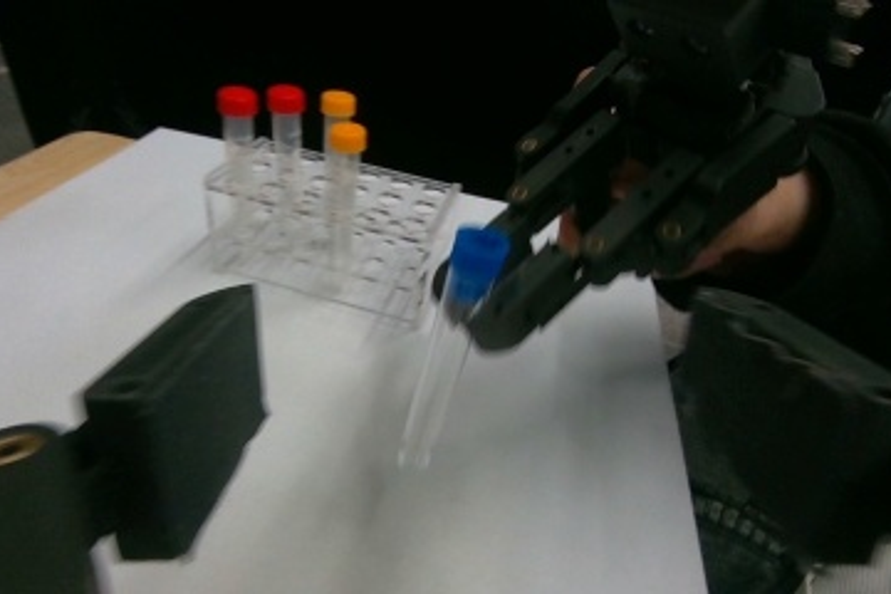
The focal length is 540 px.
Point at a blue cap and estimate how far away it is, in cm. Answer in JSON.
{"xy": [481, 243], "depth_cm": 16.0}
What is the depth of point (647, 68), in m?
0.191
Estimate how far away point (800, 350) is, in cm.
7.1
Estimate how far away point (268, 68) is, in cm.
109.7
